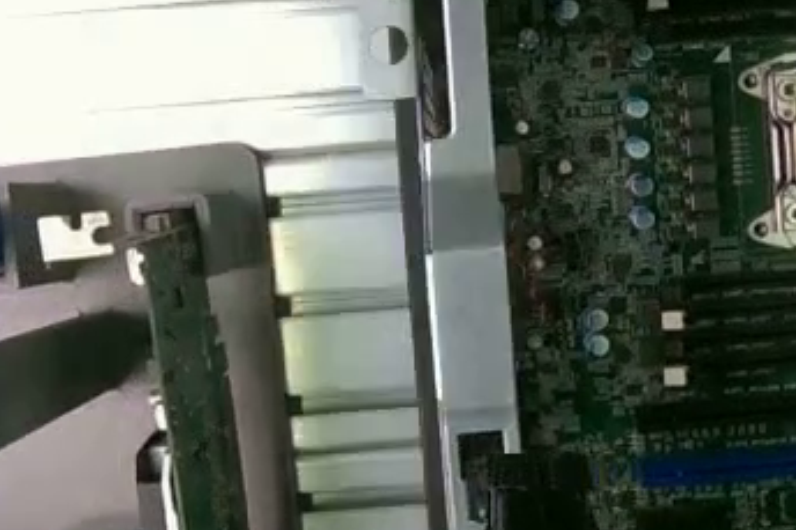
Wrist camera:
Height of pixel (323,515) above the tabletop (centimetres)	0
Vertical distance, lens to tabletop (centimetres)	36
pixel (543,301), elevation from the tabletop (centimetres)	2
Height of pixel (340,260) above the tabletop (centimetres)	0
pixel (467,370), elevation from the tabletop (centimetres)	17
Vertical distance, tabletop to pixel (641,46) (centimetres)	2
